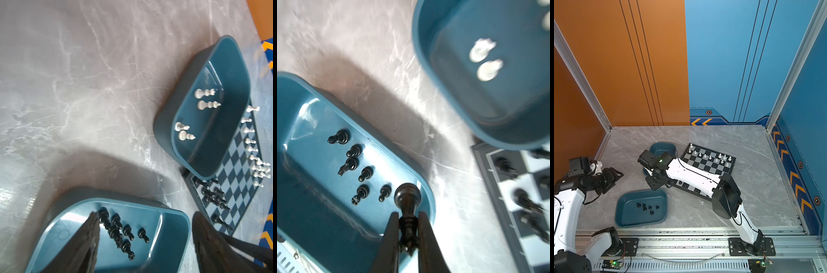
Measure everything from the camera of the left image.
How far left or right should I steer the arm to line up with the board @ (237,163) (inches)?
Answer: Right: 10.8 inches
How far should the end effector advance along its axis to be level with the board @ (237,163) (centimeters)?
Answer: Approx. 30.2 centimeters
